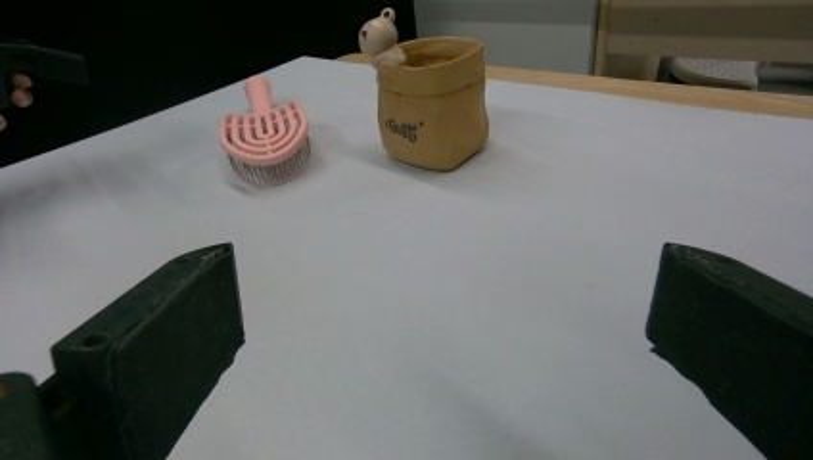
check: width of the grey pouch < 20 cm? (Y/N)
not in frame
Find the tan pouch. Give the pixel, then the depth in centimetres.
432,102, 27.4 cm
